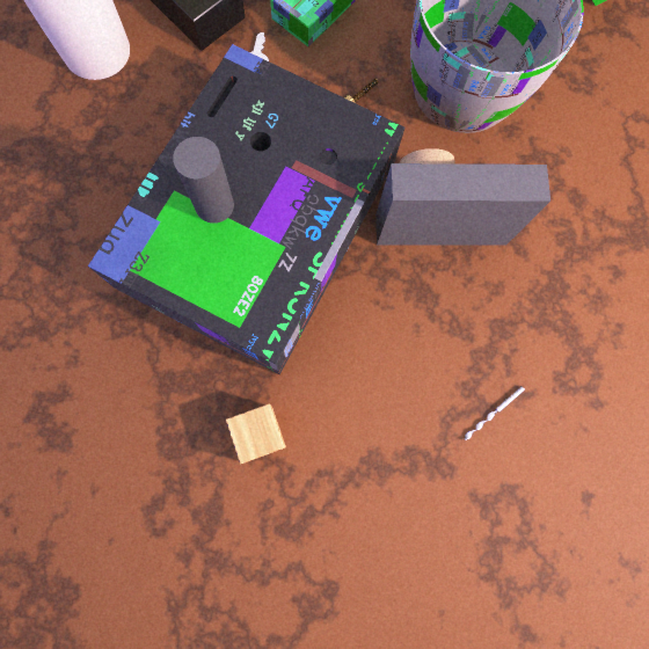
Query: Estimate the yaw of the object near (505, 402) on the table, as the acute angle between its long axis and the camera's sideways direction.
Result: Approximately 39°
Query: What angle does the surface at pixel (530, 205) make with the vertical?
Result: Approximately 2°
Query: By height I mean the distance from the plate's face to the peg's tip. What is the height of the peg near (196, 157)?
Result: Approximately 6.5 centimetres
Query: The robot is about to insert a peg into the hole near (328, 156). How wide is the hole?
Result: Approximately 1.3 centimetres
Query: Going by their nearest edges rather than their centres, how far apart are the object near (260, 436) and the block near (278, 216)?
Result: Approximately 2.4 centimetres
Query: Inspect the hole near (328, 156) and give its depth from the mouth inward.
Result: Approximately 0.3 centimetres
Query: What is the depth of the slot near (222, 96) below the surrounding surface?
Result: Approximately 0.7 centimetres
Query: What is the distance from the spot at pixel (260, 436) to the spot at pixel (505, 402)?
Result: Approximately 18.3 centimetres
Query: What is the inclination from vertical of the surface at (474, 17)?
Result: Approximately 13°
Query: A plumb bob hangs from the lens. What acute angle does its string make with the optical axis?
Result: Approximately 13°
